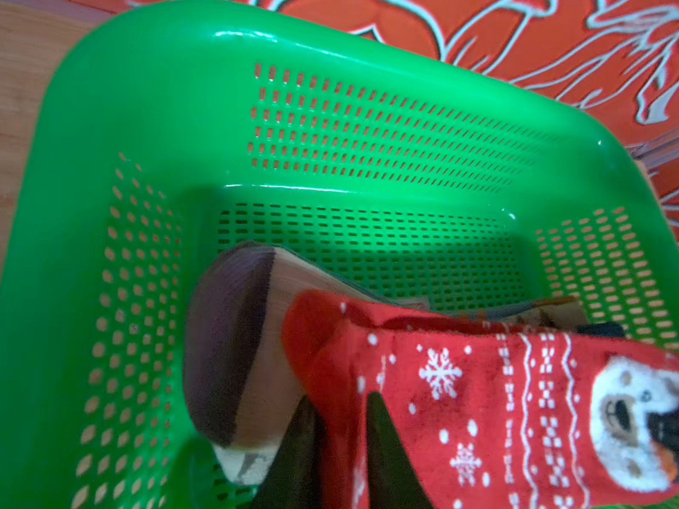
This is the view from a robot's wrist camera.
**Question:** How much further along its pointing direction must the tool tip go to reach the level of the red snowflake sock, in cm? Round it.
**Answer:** approx. 3 centimetres

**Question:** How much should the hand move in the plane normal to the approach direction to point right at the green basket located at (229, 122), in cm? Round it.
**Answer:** left: 6 centimetres / up: 7 centimetres

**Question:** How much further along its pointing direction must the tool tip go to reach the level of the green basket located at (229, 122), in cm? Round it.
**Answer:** approx. 11 centimetres

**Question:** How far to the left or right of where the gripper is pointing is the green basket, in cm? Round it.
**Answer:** left: 6 centimetres

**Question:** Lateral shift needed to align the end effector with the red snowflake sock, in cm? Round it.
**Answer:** right: 9 centimetres

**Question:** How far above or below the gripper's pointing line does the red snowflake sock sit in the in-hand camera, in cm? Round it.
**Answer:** down: 4 centimetres

